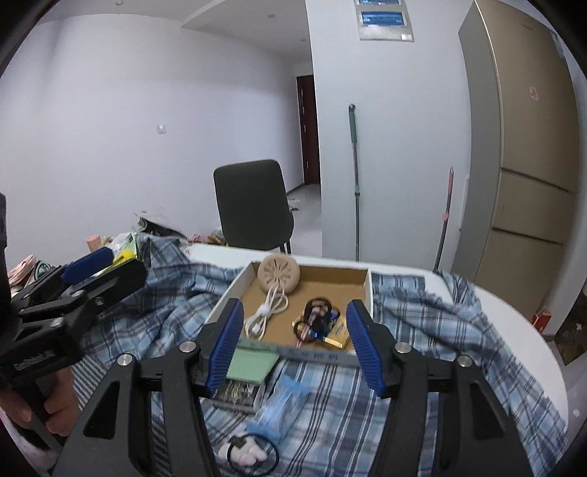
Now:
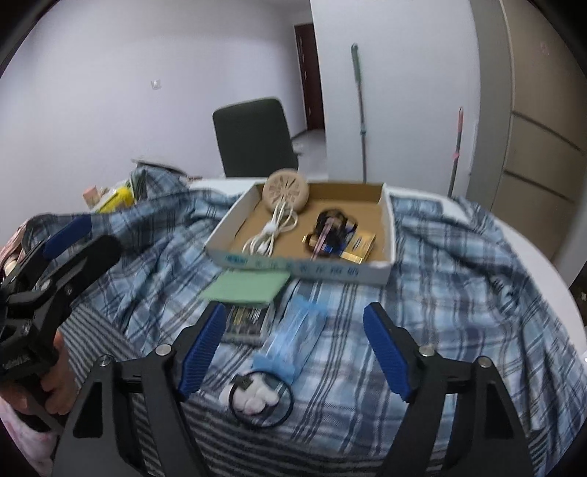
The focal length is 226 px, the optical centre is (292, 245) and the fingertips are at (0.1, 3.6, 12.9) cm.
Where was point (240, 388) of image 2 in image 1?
[236, 447]
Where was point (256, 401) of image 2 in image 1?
[249, 457]
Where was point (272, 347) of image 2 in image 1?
[262, 417]
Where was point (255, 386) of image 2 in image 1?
[248, 445]
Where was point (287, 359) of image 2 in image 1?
[274, 427]
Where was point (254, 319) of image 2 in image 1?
[248, 394]
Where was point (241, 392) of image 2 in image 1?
[237, 449]
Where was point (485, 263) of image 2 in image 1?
[457, 342]
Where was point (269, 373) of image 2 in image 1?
[259, 436]
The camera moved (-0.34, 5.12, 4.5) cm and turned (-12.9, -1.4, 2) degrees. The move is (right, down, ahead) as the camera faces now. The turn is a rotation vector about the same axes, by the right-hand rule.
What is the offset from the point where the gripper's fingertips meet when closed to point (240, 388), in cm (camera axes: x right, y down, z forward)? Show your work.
Match in image 1: (236, 447)
Lens distortion: too large to triangulate
Estimated depth ≈ 15.7 cm
Right of the camera ≈ -4.4 cm
Down from the camera ≈ 12.0 cm
From the fingertips = (right, down, depth) - fingertips = (-4.4, 12.0, 15.7) - (0.1, 3.6, 12.9) = (-4.5, 8.4, 2.8) cm
Between the fingers? no
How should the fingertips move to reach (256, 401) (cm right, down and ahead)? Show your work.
Match in image 1: (249, 457)
Lens distortion: too large to triangulate
Estimated depth ≈ 14.6 cm
Right of the camera ≈ -2.9 cm
Down from the camera ≈ 12.4 cm
From the fingertips = (right, down, depth) - fingertips = (-2.9, 12.4, 14.6) - (0.1, 3.6, 12.9) = (-3.0, 8.8, 1.7) cm
Between the fingers? no
